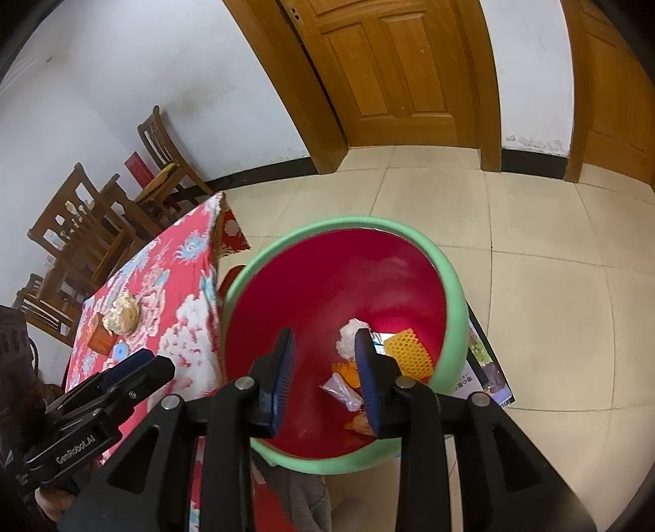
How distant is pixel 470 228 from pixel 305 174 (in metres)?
1.01

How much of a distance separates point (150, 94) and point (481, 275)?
87.59 inches

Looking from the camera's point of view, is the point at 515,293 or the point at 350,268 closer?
the point at 350,268

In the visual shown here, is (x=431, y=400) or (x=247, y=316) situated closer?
(x=431, y=400)

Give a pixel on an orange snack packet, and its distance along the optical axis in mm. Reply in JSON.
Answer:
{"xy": [348, 370], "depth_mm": 396}

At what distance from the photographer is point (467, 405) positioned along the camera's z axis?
0.06 metres

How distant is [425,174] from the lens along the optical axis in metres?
1.05

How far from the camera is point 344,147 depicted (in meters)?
1.39

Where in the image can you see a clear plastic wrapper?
[342,391]

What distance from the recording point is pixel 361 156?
4.382 feet

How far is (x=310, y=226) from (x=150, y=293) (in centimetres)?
26.0

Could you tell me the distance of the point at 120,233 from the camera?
948mm

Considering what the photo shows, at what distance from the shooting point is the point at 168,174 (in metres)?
1.46

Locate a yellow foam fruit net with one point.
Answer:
(409, 352)

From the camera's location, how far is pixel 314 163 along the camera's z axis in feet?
4.34

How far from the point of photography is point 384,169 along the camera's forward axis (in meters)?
1.19

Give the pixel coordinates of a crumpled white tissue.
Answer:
(350, 334)

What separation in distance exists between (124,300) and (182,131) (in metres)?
1.71

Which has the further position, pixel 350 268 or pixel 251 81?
pixel 251 81

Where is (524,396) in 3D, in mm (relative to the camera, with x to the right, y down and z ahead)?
(523, 329, 442)

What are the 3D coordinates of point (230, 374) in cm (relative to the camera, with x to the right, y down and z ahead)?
(-9.7, 10.5, 22.9)
